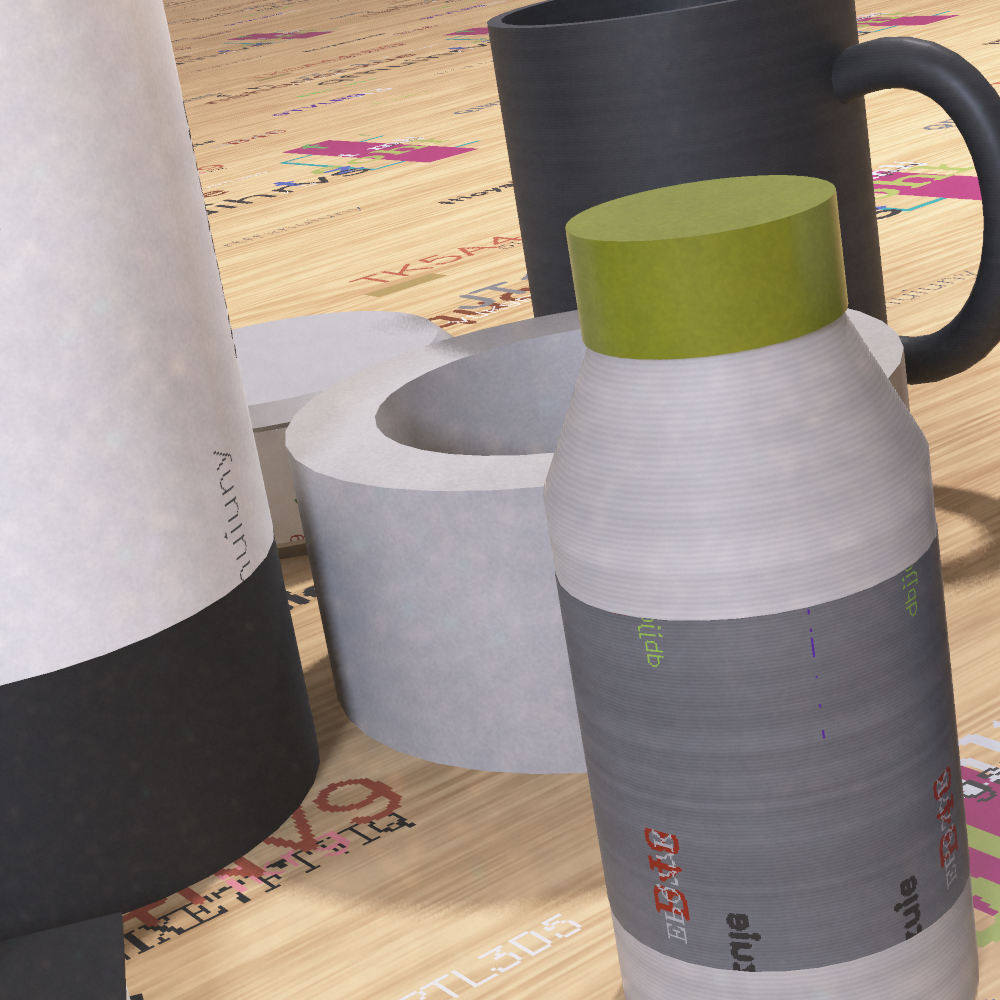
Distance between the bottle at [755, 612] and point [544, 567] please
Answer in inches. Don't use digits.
Four inches
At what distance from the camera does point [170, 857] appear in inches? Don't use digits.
Twelve inches
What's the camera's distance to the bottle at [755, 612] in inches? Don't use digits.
Eight inches
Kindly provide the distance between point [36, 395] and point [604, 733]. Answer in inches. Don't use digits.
Four inches
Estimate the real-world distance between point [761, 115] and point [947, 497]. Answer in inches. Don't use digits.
Three inches
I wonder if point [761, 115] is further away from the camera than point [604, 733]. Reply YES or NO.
YES
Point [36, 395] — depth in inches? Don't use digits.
Eleven inches
